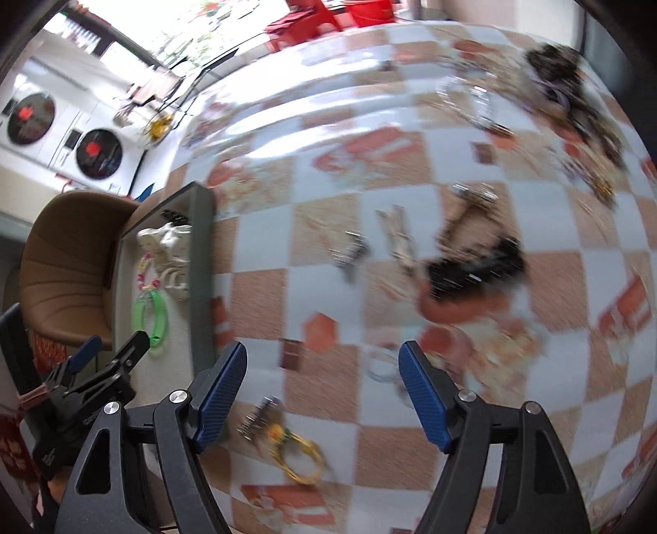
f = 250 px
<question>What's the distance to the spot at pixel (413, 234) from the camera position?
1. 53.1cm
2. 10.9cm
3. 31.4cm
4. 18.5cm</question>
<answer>4.</answer>
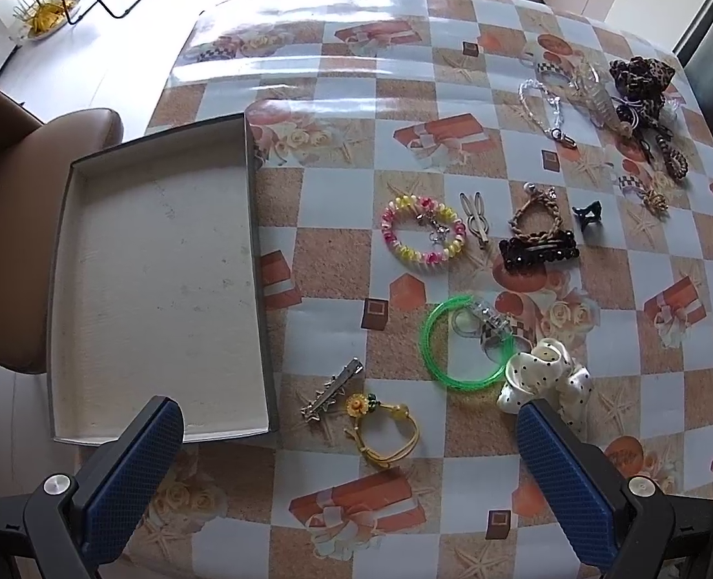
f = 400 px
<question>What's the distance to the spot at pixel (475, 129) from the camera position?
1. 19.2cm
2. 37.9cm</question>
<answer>2.</answer>
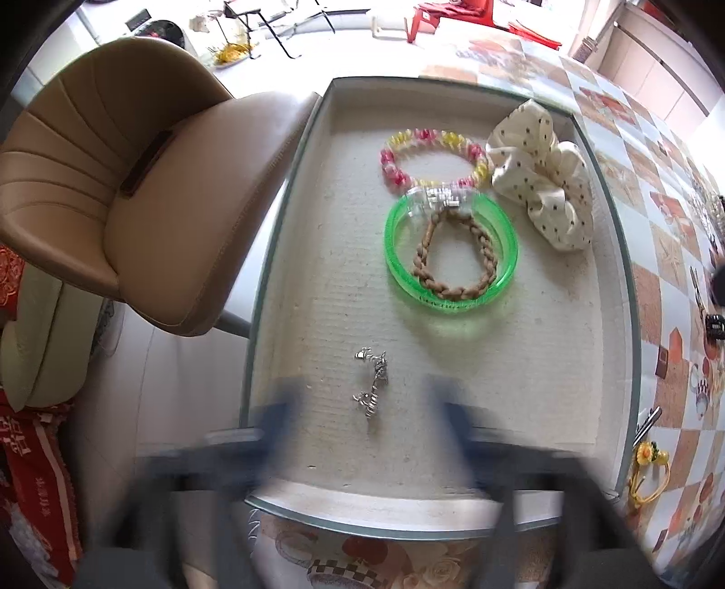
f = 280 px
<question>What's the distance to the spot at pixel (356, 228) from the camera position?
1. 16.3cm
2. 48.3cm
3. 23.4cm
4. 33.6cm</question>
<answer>1.</answer>
